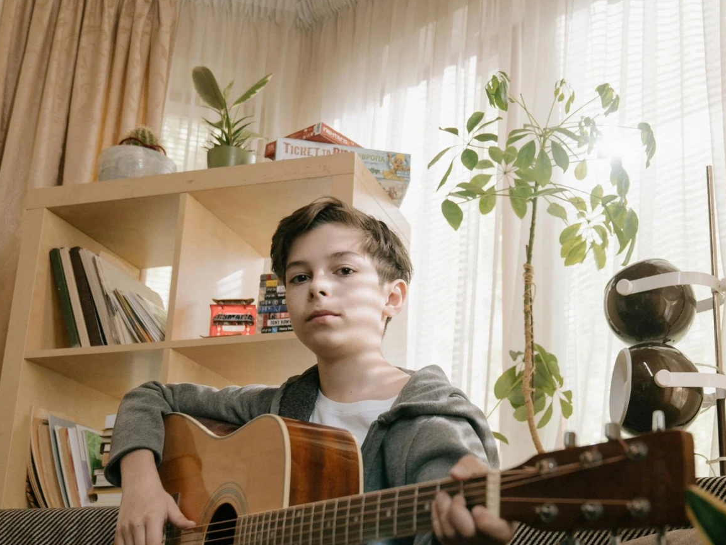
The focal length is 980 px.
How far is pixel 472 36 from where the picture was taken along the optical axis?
2952 mm

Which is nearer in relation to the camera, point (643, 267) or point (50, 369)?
point (643, 267)

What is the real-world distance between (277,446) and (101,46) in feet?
7.66

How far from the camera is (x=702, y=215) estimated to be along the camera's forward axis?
2196mm

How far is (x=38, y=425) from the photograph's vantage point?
2617 mm

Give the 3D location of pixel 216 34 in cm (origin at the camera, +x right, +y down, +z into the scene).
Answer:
(-48, -80, 349)

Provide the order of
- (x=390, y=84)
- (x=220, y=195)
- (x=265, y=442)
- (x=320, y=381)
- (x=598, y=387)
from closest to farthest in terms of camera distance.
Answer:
(x=265, y=442)
(x=320, y=381)
(x=598, y=387)
(x=220, y=195)
(x=390, y=84)

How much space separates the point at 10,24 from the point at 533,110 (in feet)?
5.55

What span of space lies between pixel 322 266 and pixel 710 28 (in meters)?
1.29

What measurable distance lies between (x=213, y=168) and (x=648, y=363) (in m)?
1.38

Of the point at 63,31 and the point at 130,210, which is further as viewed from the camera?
the point at 63,31

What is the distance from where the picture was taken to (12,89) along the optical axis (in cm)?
324

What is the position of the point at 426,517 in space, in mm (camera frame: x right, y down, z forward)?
(66, 254, 1007)

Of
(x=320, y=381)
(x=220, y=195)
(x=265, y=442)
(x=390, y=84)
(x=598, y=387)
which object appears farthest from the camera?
(x=390, y=84)

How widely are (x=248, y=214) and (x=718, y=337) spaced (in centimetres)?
138

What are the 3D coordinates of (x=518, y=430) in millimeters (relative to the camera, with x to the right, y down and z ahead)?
(379, 386, 2367)

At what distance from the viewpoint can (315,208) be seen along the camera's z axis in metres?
1.66

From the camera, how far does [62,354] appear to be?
260 centimetres

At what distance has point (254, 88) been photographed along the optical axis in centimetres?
269

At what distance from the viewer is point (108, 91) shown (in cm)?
324

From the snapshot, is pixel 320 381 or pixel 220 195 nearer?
pixel 320 381

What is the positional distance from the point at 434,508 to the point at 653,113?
5.40ft

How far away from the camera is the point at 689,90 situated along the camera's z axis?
7.64 feet
